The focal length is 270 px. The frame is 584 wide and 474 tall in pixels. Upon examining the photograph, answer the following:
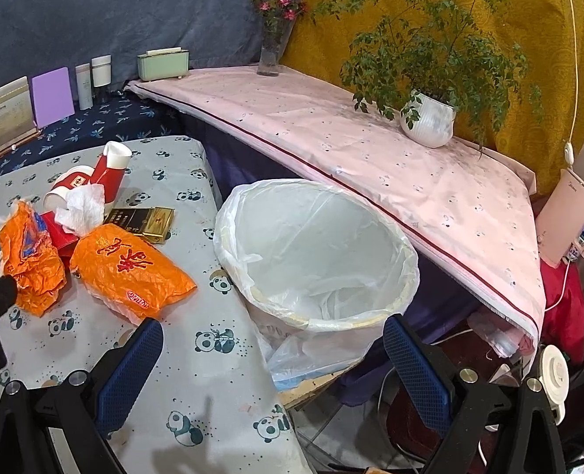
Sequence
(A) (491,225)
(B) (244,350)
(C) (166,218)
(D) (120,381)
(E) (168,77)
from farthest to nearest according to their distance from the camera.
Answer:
1. (E) (168,77)
2. (A) (491,225)
3. (C) (166,218)
4. (B) (244,350)
5. (D) (120,381)

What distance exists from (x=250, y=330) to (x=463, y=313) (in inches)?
18.87

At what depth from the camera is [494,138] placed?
66.8cm

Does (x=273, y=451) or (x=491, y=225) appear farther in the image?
(x=491, y=225)

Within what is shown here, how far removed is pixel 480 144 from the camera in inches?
20.46

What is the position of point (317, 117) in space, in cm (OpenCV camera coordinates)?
(6.4, -29.3, 62.5)

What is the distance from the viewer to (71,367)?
164mm

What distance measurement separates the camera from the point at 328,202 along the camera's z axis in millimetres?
425

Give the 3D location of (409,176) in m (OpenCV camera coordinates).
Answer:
(0.222, -0.114, 0.473)

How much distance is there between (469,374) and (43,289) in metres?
0.333

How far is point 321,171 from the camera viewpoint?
0.435 meters

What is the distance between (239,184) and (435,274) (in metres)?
0.611

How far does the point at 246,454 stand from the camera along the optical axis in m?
0.154

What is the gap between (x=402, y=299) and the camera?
0.893 feet

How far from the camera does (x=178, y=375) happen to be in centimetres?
19.0

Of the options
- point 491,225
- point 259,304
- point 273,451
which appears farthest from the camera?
point 491,225

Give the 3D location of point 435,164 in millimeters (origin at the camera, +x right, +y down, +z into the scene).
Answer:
(337, -170, 561)

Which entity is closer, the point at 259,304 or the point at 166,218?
the point at 259,304

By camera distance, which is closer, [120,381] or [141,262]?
[120,381]

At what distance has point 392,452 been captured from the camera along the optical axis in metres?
0.699

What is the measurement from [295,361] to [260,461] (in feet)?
0.447

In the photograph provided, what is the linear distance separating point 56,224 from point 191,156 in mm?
281

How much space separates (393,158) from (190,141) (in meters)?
0.423
